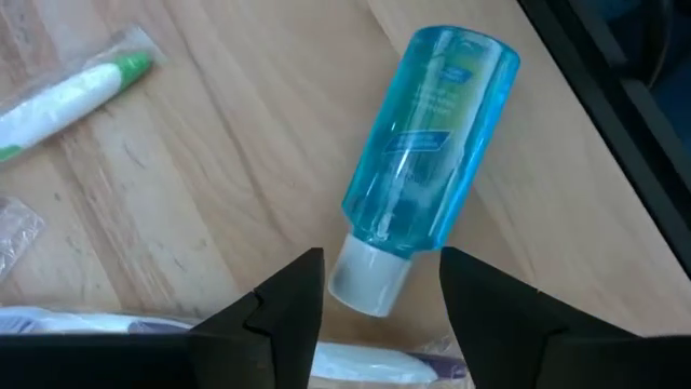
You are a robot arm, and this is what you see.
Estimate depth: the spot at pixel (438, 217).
The camera is 10.1 centimetres from the spot at pixel (438, 217).

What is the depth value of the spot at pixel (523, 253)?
I'd estimate 11.7 centimetres.

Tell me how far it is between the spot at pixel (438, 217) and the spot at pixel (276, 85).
~7.6 centimetres

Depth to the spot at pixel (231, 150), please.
Depth: 13.1 centimetres.

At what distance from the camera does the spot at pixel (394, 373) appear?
About 11.3 centimetres.

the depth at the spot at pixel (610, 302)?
The depth is 11.3 centimetres.

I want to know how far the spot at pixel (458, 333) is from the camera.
It's roughly 9.3 centimetres from the lens.

